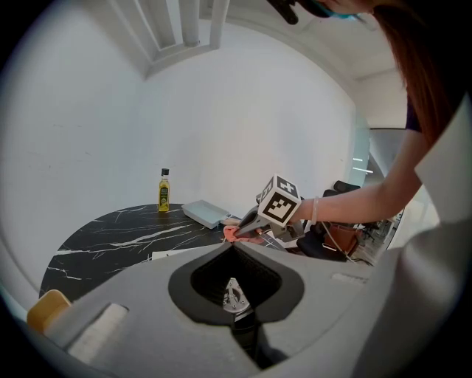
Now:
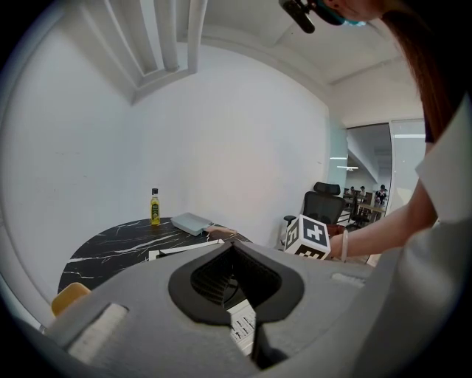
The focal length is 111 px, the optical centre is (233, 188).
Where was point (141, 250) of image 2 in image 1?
[144, 245]
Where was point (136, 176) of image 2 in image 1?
[146, 156]
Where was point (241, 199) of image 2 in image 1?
[259, 190]
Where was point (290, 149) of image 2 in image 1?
[315, 141]
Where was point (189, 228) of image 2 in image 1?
[203, 219]
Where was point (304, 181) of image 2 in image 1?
[325, 178]
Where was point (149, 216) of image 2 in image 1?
[156, 201]
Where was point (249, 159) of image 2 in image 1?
[272, 146]
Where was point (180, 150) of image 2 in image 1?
[196, 130]
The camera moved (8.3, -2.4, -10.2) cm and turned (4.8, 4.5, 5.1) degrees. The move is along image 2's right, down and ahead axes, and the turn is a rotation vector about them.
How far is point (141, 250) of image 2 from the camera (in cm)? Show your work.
In image 1: (144, 245)
Lens distortion: too large to triangulate
Depth by eye: about 33.8 cm
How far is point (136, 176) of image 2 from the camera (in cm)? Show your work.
In image 1: (146, 156)
Lens distortion: too large to triangulate
Depth by eye: about 79.6 cm
